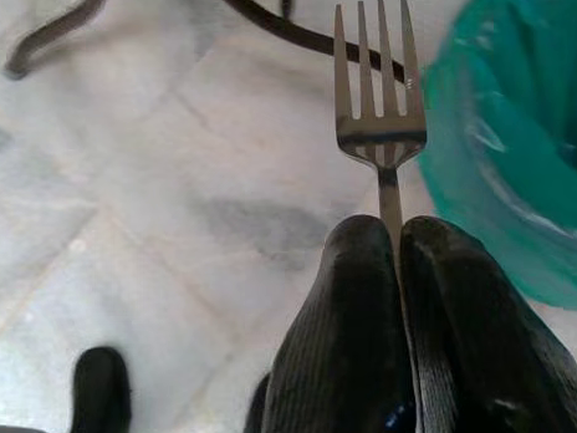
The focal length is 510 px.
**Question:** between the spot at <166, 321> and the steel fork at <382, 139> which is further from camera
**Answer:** The spot at <166, 321>.

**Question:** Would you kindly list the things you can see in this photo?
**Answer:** I can see a fork, dark gripper fingers, a shiny plastic-looking item, a dark curved bar and a pale marble-like surface.

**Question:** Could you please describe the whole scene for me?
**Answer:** A metal fork is held between two black gripper fingers, with its tines pointing towards the top of the photo. Below it is a pale, marble-like surface with faint lines. A dark curved bar runs across the top, and a shiny green plastic-looking item is on the right.

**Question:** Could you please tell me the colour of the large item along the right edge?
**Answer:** It is teal green.

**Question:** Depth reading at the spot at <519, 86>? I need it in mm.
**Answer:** 406 millimetres.

